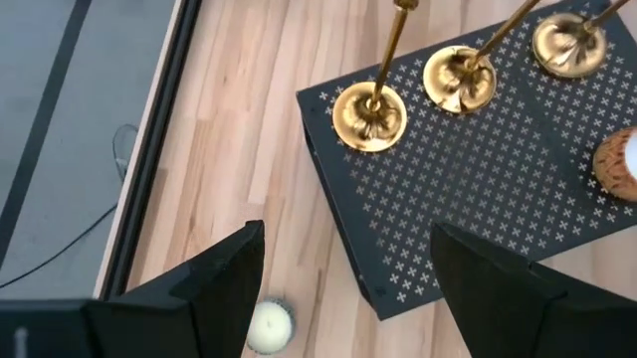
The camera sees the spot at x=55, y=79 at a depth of 142 cm.
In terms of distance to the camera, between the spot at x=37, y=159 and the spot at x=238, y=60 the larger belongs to the spot at x=37, y=159.
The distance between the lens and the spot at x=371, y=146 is 29 cm.
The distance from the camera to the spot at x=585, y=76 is 30 cm.
